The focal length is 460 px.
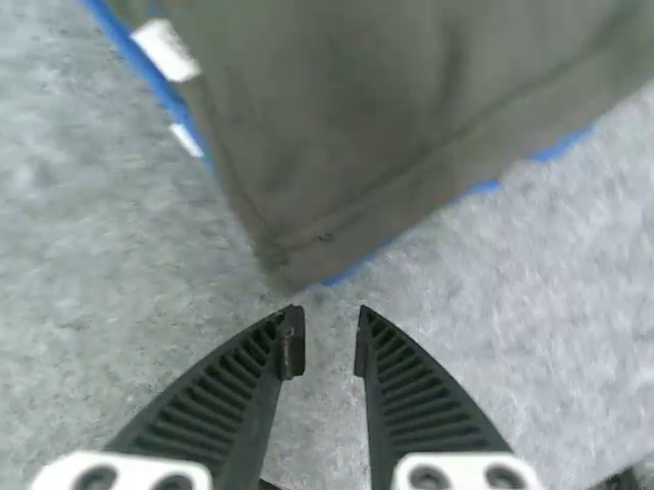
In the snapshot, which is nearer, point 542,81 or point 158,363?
point 542,81

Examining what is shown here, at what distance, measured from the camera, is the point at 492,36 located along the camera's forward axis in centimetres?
15.1

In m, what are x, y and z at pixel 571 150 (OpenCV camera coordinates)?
(0.108, -0.044, 0.212)

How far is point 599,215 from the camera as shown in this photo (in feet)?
0.708

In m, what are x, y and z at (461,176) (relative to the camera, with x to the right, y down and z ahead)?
(0.040, -0.023, 0.150)

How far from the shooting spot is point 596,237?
0.710 ft

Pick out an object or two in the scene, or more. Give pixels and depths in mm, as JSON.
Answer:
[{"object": "dark shirt", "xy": [409, 101], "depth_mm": 152}]

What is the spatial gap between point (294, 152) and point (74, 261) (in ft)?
0.352

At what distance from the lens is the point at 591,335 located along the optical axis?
219 millimetres

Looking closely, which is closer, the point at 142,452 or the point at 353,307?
the point at 142,452

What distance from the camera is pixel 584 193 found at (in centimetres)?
21.4

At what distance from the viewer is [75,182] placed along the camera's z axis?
0.601 feet

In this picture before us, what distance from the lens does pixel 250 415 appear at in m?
0.093

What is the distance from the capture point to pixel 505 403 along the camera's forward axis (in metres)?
0.215

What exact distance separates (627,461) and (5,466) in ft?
0.929

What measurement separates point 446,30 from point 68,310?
177 mm

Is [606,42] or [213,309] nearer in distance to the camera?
[606,42]

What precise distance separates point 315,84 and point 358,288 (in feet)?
0.298
